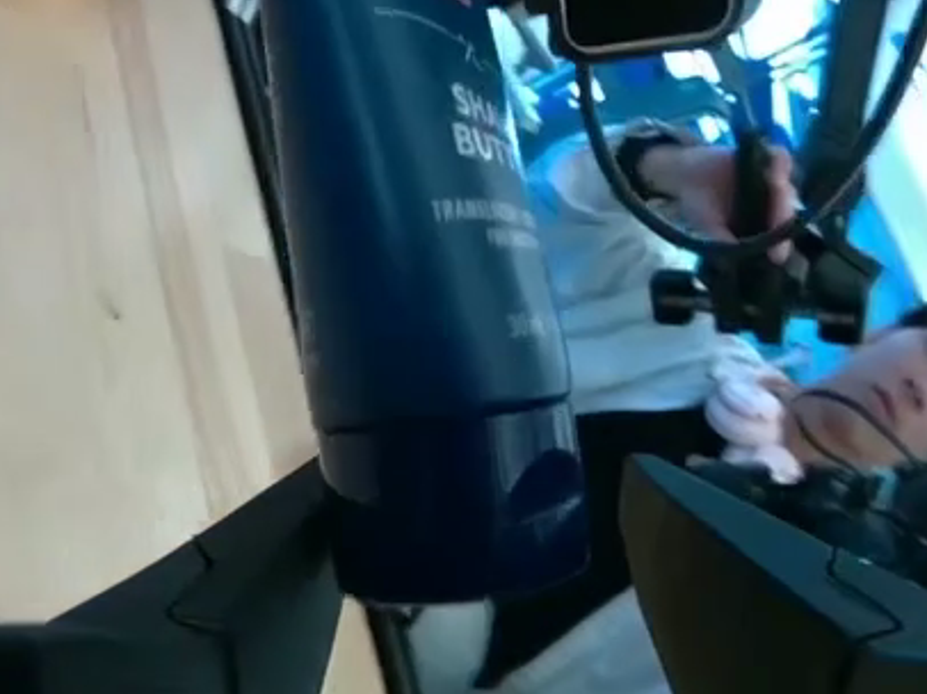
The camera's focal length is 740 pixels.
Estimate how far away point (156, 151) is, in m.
0.370
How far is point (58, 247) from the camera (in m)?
0.293
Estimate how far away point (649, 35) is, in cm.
18.8
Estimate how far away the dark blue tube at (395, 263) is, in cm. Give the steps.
Physical size ≈ 2.8 cm
Opposite edges: (292, 279), (536, 242)
Size in the image = sqrt((536 - 292)^2 + (279 - 242)^2) = 247 px
Depth = focal length * physical size / size in the image = 740 * 2.8 / 247 = 8.4 cm
